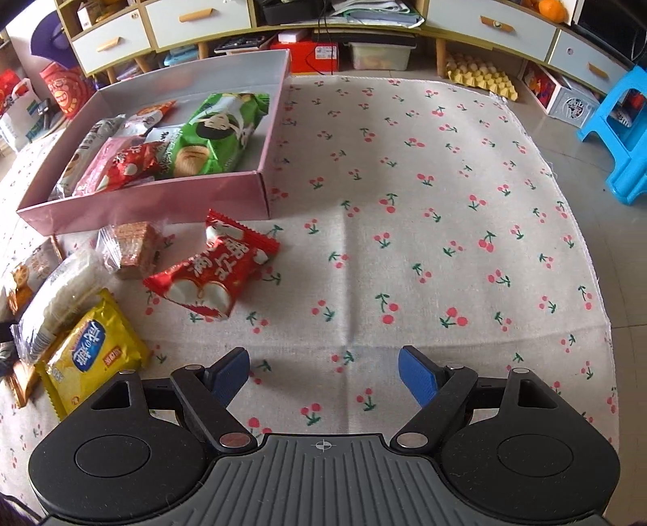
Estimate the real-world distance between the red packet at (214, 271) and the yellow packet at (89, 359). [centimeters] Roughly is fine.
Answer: 10
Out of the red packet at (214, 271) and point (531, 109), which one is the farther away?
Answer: point (531, 109)
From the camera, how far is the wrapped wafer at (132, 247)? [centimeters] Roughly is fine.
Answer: 17
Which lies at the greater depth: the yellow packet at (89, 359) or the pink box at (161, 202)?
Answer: pink box
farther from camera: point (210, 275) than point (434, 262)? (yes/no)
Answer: No.
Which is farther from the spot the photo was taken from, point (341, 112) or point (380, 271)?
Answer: point (341, 112)
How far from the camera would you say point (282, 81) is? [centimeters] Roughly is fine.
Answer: 21
